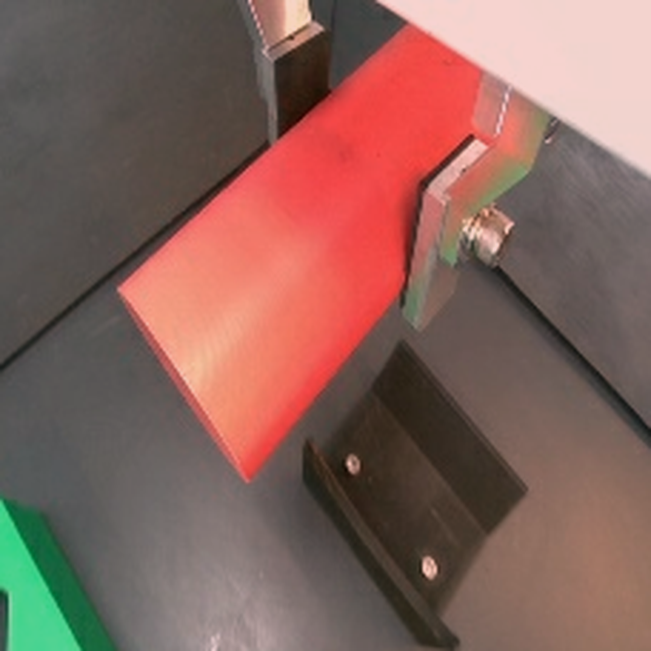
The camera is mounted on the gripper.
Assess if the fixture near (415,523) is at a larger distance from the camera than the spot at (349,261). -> Yes.
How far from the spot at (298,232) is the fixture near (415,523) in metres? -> About 0.253 m.
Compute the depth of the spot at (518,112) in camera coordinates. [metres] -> About 0.099 m.
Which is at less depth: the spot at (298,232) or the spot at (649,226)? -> The spot at (298,232).
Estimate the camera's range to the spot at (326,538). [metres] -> About 0.326 m.
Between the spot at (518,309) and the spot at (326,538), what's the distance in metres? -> About 0.226 m.
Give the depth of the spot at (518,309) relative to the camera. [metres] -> About 0.400 m.
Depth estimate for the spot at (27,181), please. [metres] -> About 0.338 m.
